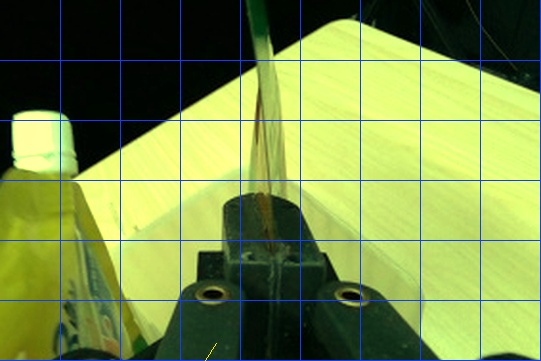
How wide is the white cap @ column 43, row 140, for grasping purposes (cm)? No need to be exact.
2
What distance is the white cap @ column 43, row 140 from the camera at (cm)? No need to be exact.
14
